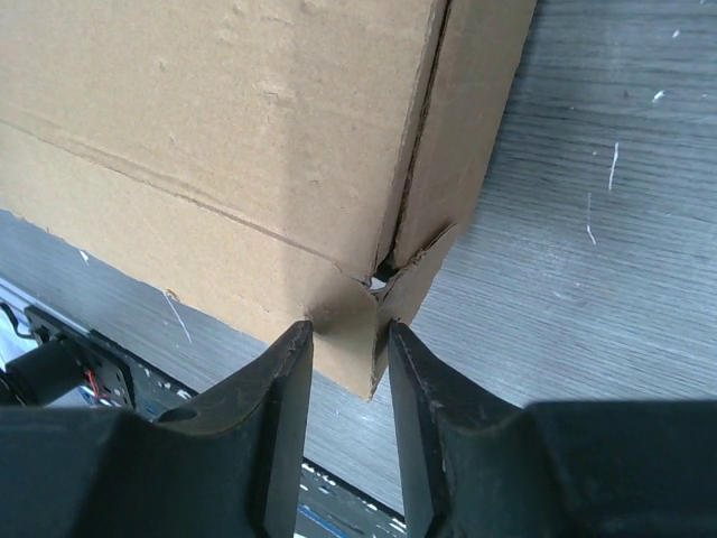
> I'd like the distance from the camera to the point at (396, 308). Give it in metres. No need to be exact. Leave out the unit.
0.14
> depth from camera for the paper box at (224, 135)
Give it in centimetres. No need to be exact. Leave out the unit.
14
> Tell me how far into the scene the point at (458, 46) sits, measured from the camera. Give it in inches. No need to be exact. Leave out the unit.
4
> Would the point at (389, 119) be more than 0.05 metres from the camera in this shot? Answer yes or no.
Yes
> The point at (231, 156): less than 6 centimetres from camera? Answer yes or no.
No
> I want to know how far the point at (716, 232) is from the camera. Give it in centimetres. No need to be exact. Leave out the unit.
15
